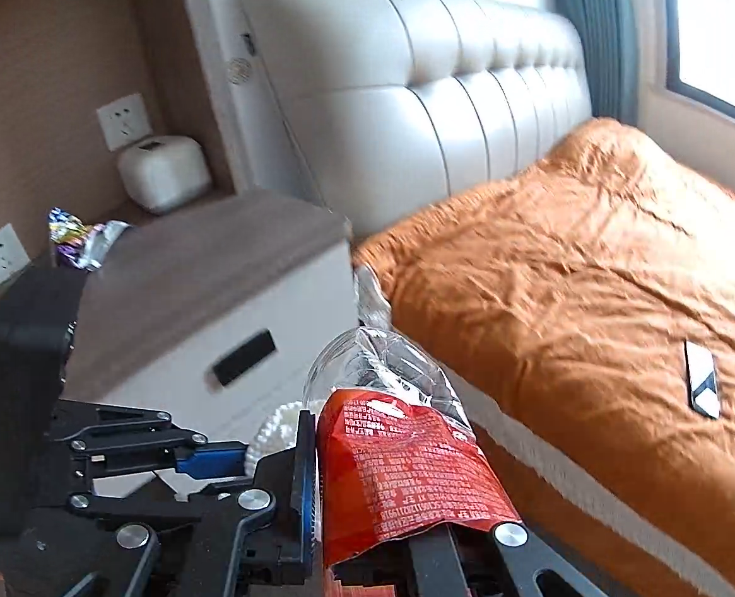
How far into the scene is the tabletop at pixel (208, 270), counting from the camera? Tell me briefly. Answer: 36.3cm.
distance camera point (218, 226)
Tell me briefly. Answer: About 43.7cm.
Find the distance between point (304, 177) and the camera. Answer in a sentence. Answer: It's 71.3cm away.
